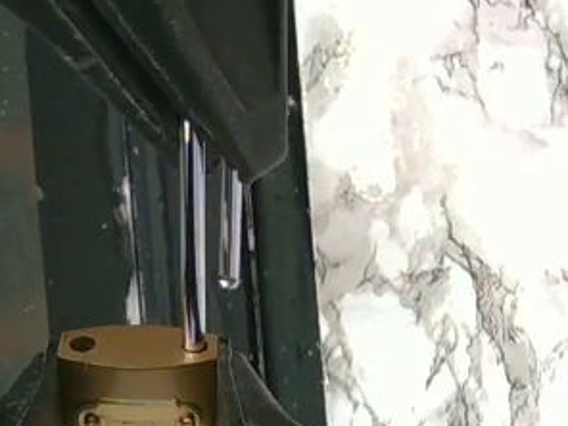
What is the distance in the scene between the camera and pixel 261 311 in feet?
1.224

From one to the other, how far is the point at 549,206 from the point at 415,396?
0.099m

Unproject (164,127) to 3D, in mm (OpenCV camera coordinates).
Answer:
(-19, -13, 116)

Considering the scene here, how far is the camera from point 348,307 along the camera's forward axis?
1.168 ft

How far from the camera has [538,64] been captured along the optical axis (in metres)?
0.331

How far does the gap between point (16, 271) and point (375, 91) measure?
0.226m

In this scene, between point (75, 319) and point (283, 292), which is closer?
point (283, 292)

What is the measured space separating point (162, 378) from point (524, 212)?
23.4 centimetres

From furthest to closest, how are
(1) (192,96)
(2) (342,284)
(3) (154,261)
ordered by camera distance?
(3) (154,261) → (2) (342,284) → (1) (192,96)

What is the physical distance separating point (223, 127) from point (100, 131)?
0.306m

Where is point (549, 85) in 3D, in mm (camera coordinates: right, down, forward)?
(107, -51, 329)

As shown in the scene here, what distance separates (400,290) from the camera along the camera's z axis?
0.347 m

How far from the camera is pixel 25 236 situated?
423 millimetres

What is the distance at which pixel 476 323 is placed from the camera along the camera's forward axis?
336 mm

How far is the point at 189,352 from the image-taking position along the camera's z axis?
0.444ft

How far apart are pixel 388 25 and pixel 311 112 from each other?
0.165ft

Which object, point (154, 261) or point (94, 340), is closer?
point (94, 340)

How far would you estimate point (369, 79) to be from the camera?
1.168ft

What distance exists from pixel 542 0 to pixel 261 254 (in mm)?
162

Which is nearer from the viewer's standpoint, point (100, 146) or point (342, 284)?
point (342, 284)

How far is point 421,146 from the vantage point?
1.138ft

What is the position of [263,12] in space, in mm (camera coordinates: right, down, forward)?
(-3, -31, 119)

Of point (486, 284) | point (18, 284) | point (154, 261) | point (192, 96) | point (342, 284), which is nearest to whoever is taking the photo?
point (192, 96)
